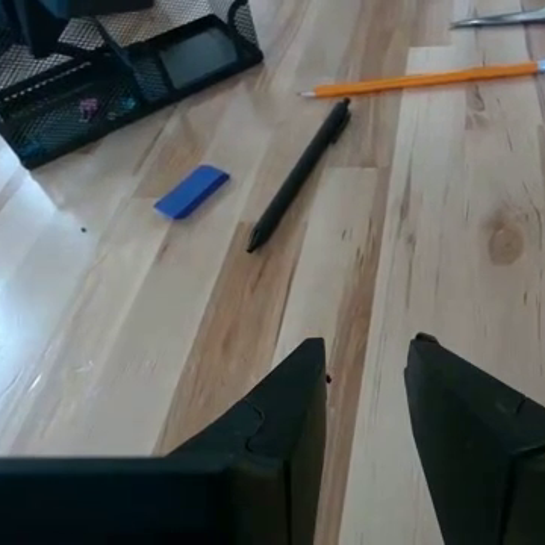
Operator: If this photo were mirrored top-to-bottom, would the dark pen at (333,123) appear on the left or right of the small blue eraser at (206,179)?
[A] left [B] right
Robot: B
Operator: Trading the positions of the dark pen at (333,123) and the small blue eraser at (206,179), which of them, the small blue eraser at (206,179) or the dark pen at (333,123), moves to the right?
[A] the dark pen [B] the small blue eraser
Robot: B
